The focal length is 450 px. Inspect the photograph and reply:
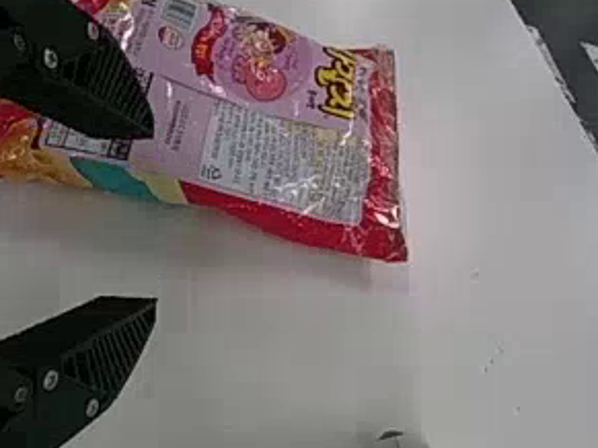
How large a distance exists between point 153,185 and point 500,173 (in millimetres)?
292

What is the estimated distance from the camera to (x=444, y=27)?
0.478m

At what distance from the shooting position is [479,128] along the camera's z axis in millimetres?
405

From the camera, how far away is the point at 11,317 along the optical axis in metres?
0.209

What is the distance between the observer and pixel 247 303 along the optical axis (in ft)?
0.821

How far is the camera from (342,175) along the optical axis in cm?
26.8

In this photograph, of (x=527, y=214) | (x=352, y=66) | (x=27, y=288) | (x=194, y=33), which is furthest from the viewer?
(x=527, y=214)

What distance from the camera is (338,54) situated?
0.299 meters

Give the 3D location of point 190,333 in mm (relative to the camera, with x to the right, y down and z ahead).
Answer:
(-56, 57, 232)

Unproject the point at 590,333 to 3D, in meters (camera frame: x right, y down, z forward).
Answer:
(0.213, 0.081, 0.323)

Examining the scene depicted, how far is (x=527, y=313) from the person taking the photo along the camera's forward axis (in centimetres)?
31.3

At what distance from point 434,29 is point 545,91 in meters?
0.141

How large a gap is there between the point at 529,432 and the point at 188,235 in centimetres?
23.5

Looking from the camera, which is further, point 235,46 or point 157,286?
point 235,46

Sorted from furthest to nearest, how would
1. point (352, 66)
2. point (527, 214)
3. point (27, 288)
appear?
point (527, 214), point (352, 66), point (27, 288)

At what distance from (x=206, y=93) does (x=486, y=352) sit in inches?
9.26

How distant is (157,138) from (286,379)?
0.142 m

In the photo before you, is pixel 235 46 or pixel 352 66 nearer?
pixel 235 46

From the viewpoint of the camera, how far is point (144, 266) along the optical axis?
24.2 cm

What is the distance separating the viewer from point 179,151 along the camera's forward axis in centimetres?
23.1

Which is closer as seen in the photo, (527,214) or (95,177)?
(95,177)

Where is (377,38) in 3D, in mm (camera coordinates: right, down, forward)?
(75, -179, 424)

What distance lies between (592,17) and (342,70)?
324.4 cm
